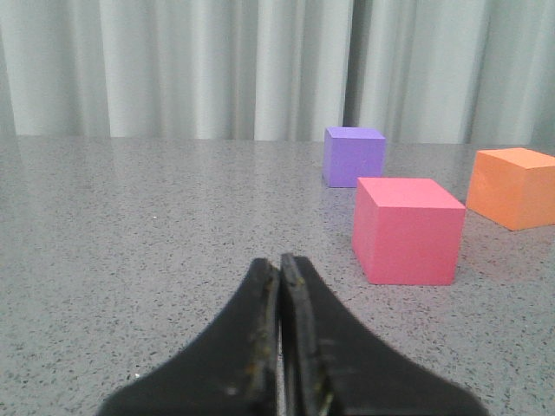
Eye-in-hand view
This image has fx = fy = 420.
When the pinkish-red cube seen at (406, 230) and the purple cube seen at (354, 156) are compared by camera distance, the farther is the purple cube.
